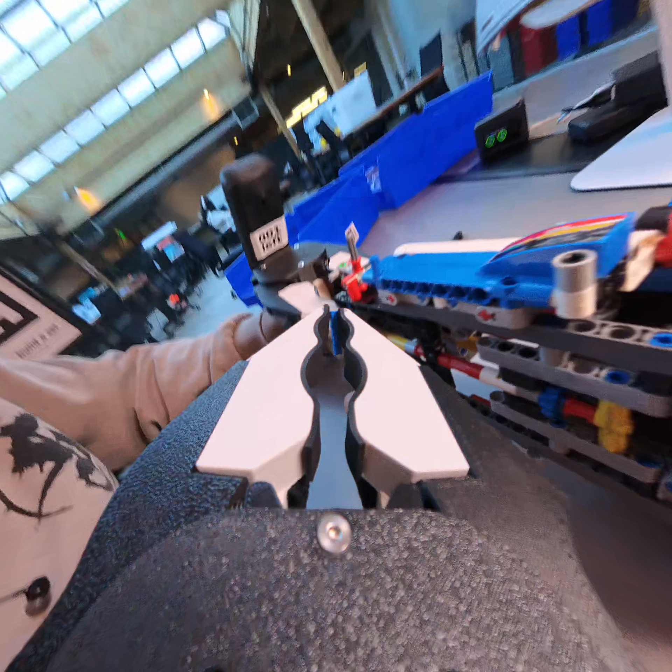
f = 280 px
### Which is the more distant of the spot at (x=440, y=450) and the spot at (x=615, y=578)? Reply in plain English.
Looks like the spot at (x=615, y=578).

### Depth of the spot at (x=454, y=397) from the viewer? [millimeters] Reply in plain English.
Depth: 83 mm.

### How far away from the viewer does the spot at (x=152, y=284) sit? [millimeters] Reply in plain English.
Somewhere near 4472 mm.

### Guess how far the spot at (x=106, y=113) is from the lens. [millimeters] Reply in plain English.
It's roughly 4903 mm from the lens.

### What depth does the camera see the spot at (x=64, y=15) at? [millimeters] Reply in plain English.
Roughly 3611 mm.

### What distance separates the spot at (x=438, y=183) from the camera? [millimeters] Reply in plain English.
Approximately 563 mm.

